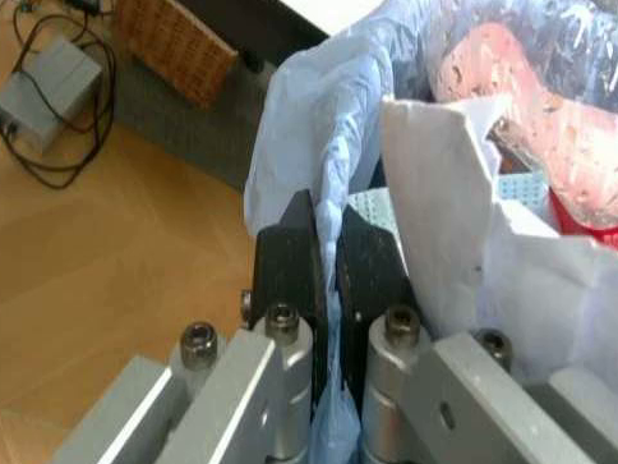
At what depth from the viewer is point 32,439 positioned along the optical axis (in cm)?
70.0

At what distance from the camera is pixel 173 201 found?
1050mm

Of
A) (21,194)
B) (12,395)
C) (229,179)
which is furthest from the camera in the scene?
(229,179)

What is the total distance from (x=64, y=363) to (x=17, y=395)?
8.5 cm

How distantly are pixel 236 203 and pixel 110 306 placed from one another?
1.343 feet

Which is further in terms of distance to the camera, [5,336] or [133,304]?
[133,304]

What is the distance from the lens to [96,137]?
100.6 centimetres

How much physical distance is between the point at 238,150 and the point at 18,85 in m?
0.528

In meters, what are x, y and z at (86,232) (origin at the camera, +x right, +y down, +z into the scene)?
(-0.501, 0.000, 0.897)

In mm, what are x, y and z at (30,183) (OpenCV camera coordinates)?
(-621, -81, 874)

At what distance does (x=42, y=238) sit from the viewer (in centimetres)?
84.2

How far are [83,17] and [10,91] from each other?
0.333 m

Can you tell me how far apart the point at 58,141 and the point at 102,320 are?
0.363 meters

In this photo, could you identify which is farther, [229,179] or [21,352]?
[229,179]

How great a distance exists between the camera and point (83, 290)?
2.768 ft

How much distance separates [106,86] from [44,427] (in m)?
0.674

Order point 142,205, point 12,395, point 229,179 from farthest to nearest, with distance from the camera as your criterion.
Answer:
point 229,179 → point 142,205 → point 12,395

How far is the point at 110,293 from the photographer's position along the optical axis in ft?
2.860

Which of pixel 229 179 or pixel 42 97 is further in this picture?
pixel 229 179

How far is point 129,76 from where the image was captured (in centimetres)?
101.4

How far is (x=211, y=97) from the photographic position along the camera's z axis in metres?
1.036

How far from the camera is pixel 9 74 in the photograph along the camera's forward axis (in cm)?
95.1

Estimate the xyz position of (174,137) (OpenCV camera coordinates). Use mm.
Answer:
(-364, -192, 1088)
